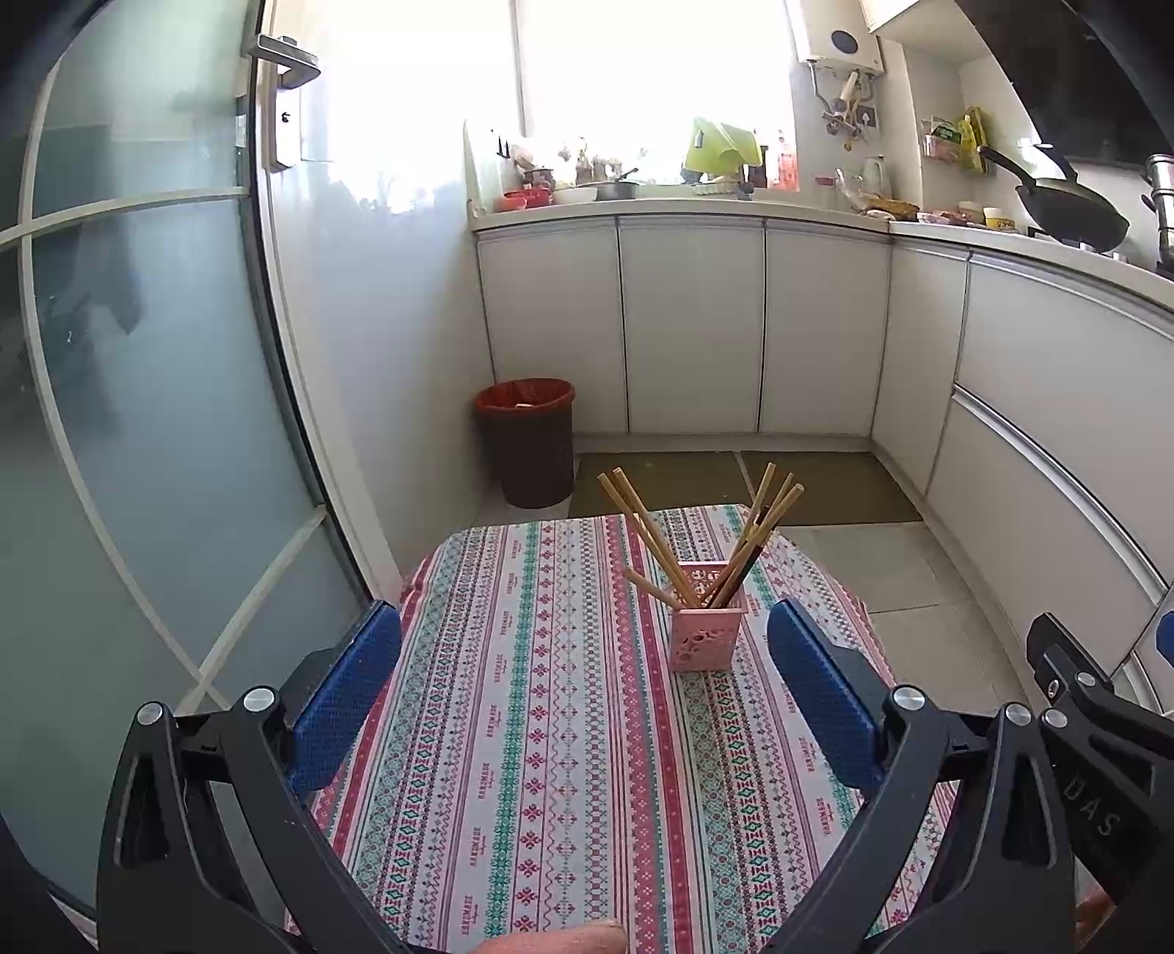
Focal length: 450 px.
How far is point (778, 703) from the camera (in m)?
0.404
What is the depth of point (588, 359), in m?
1.280
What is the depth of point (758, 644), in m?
0.477
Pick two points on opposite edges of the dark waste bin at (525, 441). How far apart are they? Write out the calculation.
Real size ~ 37.2 cm
Opposite edges: (523, 378), (523, 508)
Size in pixels = 508 - 378 = 130 px
